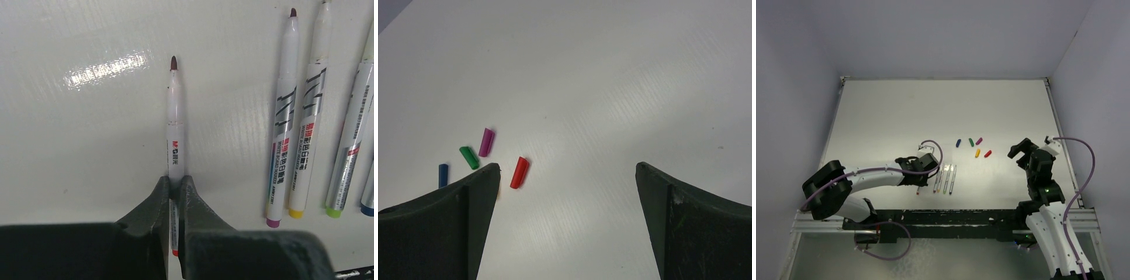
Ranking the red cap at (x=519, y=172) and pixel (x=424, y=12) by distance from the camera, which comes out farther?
pixel (x=424, y=12)
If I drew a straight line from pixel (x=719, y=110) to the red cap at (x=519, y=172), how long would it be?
0.235 metres
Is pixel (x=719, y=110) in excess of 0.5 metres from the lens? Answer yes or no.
no
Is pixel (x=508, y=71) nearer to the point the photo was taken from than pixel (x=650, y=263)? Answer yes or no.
no
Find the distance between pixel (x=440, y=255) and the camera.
0.082 metres
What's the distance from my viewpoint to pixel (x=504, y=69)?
0.345 metres
